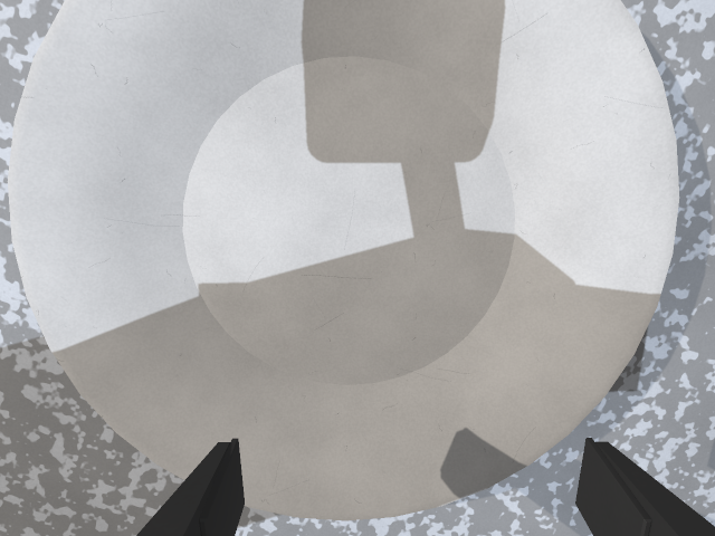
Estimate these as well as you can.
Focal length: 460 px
The spot at pixel column 396, row 48 lies at a distance from the plate at column 344, row 232 of about 2.2 inches.
Taking depth into account, the spot at pixel column 287, row 182 and the spot at pixel column 466, row 408 are 3.8 inches apart.
Seen from the camera, the spot at pixel column 287, row 182 lies at a depth of 5.7 inches.
Between the spot at pixel column 238, row 357 and the spot at pixel column 533, row 45, the one more in the foreground is the spot at pixel column 533, row 45.
Measured point to point, the spot at pixel column 569, row 323 and the spot at pixel column 238, row 357 are 4.4 inches apart.
